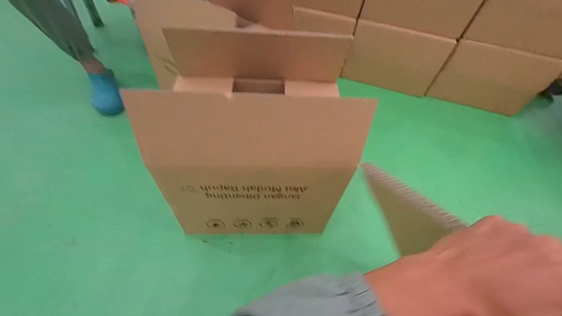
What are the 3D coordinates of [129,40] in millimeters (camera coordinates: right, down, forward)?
(-869, -672, 1399)

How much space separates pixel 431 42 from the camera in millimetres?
879

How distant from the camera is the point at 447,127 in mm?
886

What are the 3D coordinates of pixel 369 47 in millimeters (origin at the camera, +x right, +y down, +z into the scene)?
(342, -428, 941)

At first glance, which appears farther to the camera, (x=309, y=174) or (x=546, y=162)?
(x=546, y=162)

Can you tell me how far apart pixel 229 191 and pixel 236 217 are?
0.131 m

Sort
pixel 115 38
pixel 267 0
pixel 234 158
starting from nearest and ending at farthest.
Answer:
1. pixel 234 158
2. pixel 267 0
3. pixel 115 38

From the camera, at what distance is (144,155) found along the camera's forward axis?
1.262ft

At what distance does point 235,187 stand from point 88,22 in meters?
1.263

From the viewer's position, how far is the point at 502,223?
7.61 inches

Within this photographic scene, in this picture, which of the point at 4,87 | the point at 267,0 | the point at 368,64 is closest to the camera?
the point at 4,87

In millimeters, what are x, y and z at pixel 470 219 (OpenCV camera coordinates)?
(606, 196, 781)

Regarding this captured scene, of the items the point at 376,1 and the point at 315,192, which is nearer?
the point at 315,192

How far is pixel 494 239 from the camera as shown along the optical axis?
19.1 centimetres

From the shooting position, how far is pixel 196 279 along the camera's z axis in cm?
58.5

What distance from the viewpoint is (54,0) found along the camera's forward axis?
0.658 m

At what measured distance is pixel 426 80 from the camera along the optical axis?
39.73 inches

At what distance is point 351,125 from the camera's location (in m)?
0.374

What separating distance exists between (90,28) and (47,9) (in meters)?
0.610

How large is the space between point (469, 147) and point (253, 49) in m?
0.860

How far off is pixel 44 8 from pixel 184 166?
0.645 metres

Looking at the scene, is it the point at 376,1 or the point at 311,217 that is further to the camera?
the point at 376,1

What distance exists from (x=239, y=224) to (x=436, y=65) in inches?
37.48
